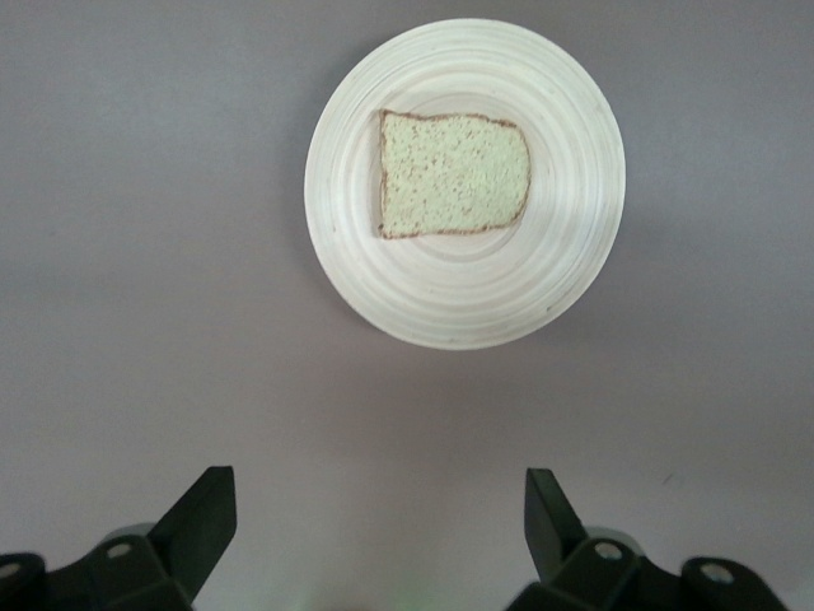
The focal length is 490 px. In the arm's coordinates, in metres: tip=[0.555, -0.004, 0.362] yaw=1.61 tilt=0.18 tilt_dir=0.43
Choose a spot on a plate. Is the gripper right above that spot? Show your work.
Plate: pixel (485, 289)
Spot straight below the gripper: (376, 287)
Gap right in the picture ≈ 0.112 m
Gap up in the picture ≈ -0.007 m
Picture right, in the arm's axes = (cos(yaw), sin(yaw)) = (cos(1.61), sin(1.61)) = (-0.039, 0.999)
Picture up, in the arm's axes = (-sin(yaw), cos(yaw)) = (-0.999, -0.039)
Move = gap right · picture right + gap up · picture up = 0.112 · (-0.039, 0.999) + (-0.007) · (-0.999, -0.039) = (0.003, 0.112) m
New position = tip + move = (0.555, -0.004) + (0.003, 0.112) = (0.558, 0.108) m
Distance to move = √(0.003² + 0.112²) = 0.112 m
Lined up (within 0.02 m)? 0.112 ≥ 0.02, so no
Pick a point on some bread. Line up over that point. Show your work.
Bread: pixel (455, 171)
Spot straight below the gripper: (376, 287)
Gap right in the picture ≈ 0.079 m
Gap up in the picture ≈ 0.111 m
Picture right, in the arm's axes = (cos(yaw), sin(yaw)) = (cos(1.61), sin(1.61)) = (-0.039, 0.999)
Picture up, in the arm's axes = (-sin(yaw), cos(yaw)) = (-0.999, -0.039)
Move = gap right · picture right + gap up · picture up = 0.079 · (-0.039, 0.999) + 0.111 · (-0.999, -0.039) = (-0.114, 0.075) m
New position = tip + move = (0.555, -0.004) + (-0.114, 0.075) = (0.441, 0.071) m
Distance to move = √((-0.114)² + 0.075²) = 0.136 m
Lined up to begin with (within 0.02 m)? 0.136 ≥ 0.02, so no
